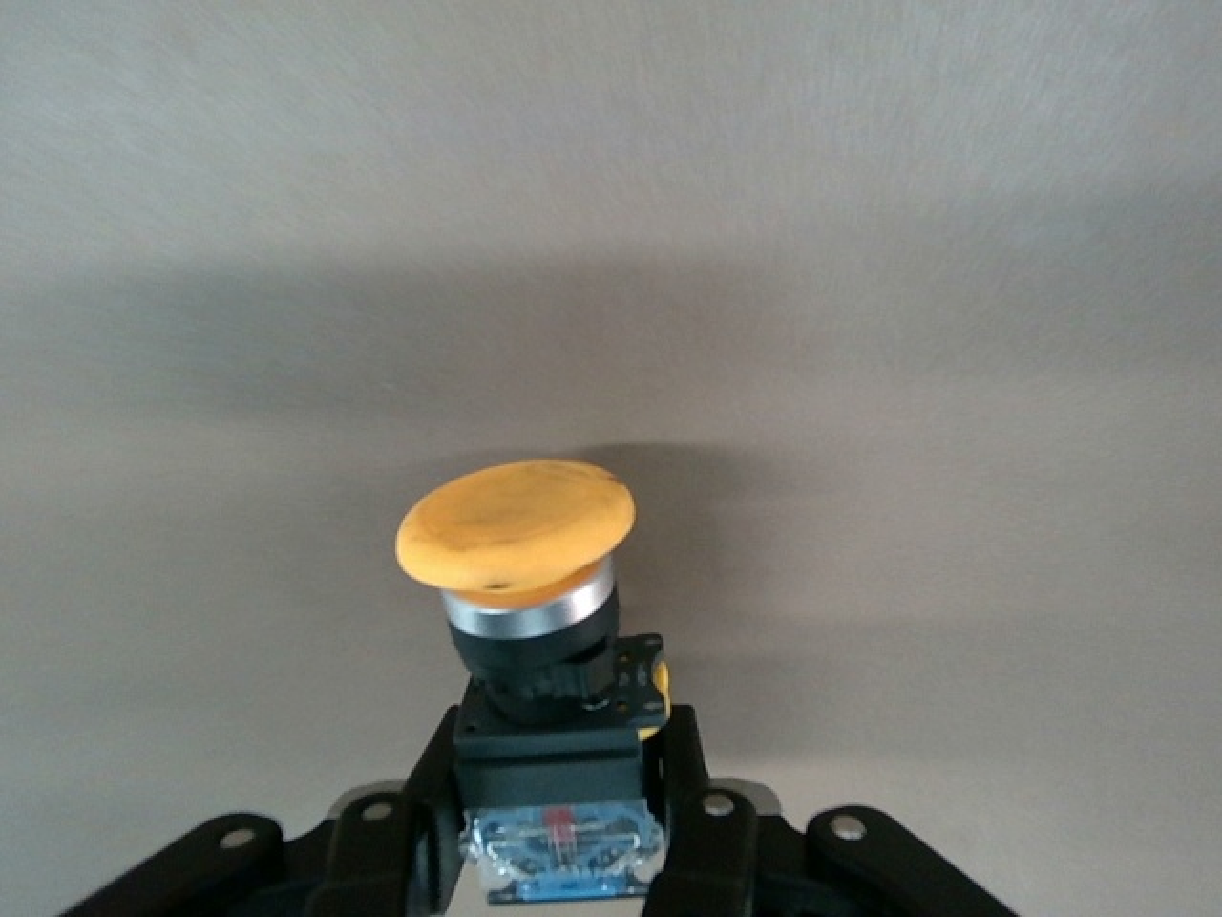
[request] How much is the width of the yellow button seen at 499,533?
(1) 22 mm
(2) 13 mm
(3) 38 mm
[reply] 3
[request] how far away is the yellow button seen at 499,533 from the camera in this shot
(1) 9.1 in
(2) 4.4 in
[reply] 2
